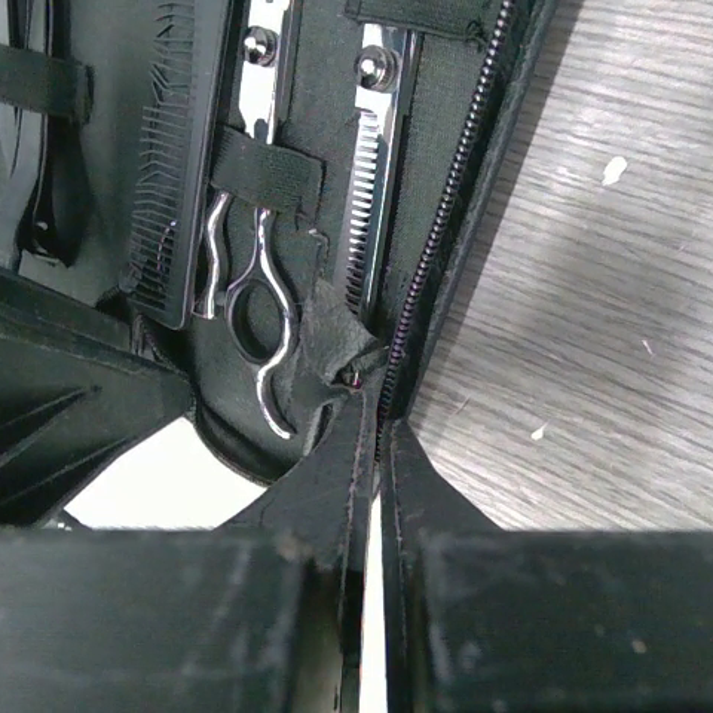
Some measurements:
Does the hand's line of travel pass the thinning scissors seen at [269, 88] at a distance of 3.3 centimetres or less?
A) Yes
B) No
B)
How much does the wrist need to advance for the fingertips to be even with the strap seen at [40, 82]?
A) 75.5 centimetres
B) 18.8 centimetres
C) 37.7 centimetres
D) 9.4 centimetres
D)
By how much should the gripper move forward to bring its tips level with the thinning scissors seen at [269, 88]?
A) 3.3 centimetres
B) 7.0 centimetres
B)
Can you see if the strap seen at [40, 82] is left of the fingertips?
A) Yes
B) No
A)
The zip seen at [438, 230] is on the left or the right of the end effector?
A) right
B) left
A)
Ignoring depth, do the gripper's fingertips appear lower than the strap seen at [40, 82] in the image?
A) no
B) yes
B)
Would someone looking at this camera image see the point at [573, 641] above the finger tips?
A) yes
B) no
B)
